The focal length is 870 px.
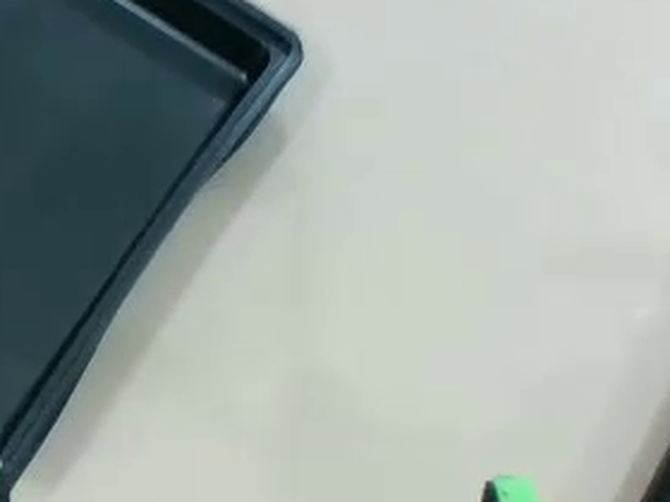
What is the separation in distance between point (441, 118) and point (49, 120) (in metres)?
0.15

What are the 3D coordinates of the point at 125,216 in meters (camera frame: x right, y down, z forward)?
(-0.073, -0.012, 0.292)

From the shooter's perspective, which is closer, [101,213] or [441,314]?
[101,213]

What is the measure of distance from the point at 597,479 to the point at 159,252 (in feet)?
0.62

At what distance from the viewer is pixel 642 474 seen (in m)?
0.32

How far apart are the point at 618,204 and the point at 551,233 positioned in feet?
0.11

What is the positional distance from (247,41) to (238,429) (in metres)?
0.13

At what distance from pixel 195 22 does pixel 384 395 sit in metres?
0.15

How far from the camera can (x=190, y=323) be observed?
293 mm

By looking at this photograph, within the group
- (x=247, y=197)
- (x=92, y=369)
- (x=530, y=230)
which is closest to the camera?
(x=92, y=369)

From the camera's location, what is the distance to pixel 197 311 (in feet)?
0.96

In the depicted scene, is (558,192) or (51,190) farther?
(558,192)

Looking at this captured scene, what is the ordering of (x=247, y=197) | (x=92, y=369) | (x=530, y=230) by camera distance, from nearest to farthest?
(x=92, y=369), (x=247, y=197), (x=530, y=230)

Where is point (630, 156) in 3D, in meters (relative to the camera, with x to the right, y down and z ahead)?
(0.124, -0.039, 0.343)

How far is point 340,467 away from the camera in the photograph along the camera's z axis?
29.6 centimetres

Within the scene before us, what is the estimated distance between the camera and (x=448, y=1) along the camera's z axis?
13.20 inches

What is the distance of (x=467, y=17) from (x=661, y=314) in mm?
143

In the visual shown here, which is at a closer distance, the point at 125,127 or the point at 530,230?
the point at 125,127

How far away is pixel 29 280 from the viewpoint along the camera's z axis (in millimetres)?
281

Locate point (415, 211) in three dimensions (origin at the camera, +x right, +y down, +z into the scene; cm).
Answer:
(3.0, -1.5, 31.7)

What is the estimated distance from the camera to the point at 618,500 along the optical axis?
318mm

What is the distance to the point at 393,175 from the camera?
0.32 meters

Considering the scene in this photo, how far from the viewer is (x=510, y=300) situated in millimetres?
320
